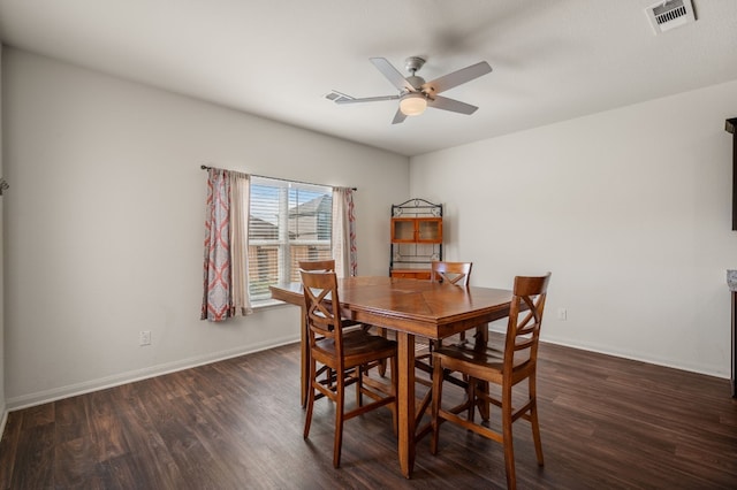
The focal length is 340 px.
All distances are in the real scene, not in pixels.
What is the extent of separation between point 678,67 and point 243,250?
165 inches

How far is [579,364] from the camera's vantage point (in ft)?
11.0

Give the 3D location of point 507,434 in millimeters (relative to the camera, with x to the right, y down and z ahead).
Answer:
(665, 907, 1619)

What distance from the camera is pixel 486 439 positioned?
2.11 meters

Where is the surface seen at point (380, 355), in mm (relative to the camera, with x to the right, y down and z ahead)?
(72, 666, 2025)

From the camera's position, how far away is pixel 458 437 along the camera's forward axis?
212cm

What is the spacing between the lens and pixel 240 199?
3.57 meters

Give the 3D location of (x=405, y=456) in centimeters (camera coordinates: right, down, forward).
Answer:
(19, 110, 176)

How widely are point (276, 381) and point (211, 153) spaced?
2.33 m

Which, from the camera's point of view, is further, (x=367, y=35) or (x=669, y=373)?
(x=669, y=373)

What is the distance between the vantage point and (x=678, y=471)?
1782mm

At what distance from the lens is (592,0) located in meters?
1.98

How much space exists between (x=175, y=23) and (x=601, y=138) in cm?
408

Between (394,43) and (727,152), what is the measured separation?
3.14 metres

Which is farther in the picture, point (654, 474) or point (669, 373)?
point (669, 373)

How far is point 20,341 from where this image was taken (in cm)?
249

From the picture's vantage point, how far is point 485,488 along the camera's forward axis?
1.67 meters

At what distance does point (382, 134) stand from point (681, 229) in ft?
10.8

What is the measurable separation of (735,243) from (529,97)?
2.22m

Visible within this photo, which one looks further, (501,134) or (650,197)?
(501,134)

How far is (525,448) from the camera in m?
2.00

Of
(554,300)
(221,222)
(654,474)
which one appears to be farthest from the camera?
(554,300)

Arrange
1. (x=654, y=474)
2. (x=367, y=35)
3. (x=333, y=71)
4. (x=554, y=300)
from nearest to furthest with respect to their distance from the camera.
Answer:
(x=654, y=474) → (x=367, y=35) → (x=333, y=71) → (x=554, y=300)
